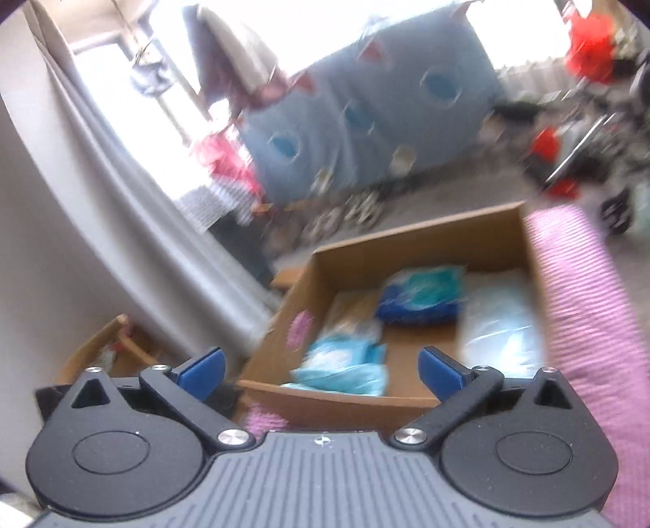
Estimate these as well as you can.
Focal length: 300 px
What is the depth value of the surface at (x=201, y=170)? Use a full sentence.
The surface at (x=201, y=170) is at a depth of 1.96 m.
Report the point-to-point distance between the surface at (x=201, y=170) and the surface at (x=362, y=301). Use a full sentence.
The real-world distance between the surface at (x=201, y=170) and the surface at (x=362, y=301) is approximately 1.90 m.
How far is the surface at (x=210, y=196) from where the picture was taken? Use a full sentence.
Measured from the camera, the surface at (x=210, y=196) is 1.47 m away.
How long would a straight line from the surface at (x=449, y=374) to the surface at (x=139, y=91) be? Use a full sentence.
Going straight from the surface at (x=449, y=374) to the surface at (x=139, y=91) covers 2.00 m.
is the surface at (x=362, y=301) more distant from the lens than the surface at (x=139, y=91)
No
